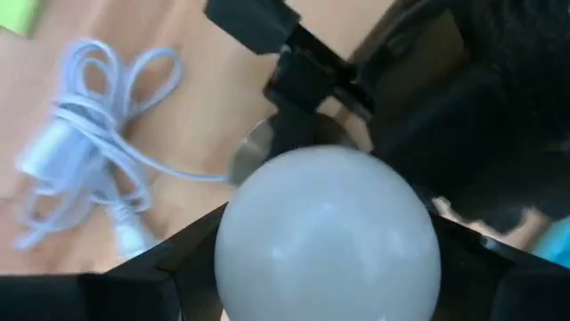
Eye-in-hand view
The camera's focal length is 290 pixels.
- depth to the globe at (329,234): 6.5 cm
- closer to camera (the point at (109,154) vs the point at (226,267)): The point at (226,267)
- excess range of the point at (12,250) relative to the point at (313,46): 7.7 cm
